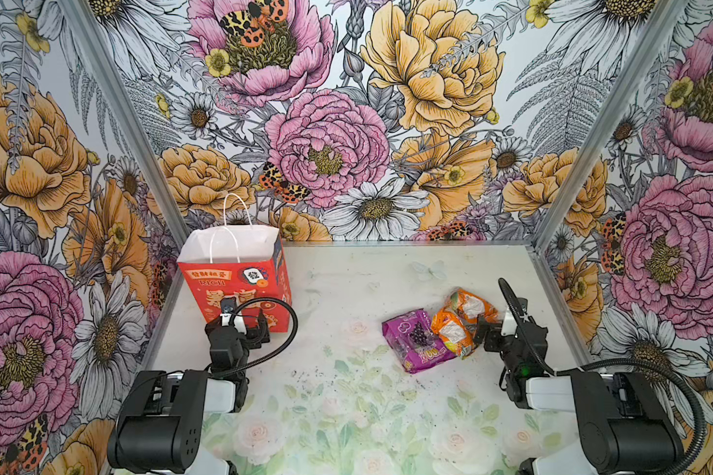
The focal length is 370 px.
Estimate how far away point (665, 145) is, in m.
0.787
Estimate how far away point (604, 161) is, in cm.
97.9
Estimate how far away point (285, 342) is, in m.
0.740
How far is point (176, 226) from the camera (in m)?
1.191
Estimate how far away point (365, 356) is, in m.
0.973
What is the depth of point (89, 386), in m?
0.809
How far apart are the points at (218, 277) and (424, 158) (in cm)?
64.0
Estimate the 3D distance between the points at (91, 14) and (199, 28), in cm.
21.3
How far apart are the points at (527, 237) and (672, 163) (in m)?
0.514
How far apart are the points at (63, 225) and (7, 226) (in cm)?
12.5
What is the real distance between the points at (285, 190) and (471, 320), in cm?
65.2
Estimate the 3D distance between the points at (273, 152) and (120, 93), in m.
0.371
